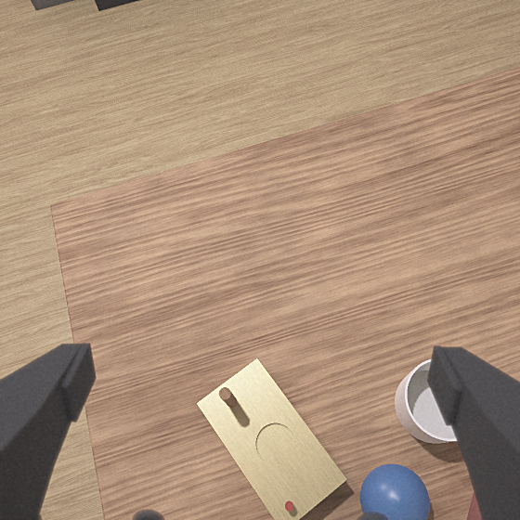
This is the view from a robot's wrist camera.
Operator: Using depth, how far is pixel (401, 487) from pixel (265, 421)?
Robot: 12 cm
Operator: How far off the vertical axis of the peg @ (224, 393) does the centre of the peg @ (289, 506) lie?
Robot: 10 cm
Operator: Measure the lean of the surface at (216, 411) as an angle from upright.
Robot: 90 deg
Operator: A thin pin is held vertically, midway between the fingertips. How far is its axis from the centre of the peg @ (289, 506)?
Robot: 5 cm
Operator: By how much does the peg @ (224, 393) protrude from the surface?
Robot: 6 cm
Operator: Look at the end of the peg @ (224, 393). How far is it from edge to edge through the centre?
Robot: 1 cm
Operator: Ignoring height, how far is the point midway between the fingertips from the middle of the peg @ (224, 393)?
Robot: 5 cm
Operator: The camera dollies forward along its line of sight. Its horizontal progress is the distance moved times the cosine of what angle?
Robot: 68 deg
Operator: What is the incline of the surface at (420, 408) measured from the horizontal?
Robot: 0 deg
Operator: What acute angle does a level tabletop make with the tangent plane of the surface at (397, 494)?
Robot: 11 deg
